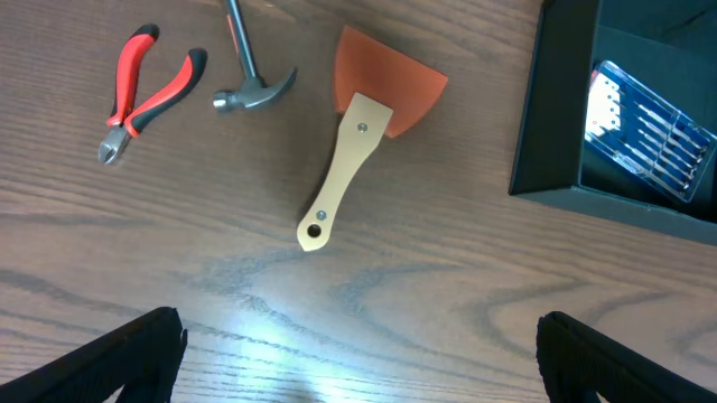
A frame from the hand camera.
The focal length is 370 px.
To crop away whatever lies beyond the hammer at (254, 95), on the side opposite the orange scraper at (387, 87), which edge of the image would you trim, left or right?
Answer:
Left.
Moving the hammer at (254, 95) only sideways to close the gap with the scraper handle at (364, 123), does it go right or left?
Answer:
Right.
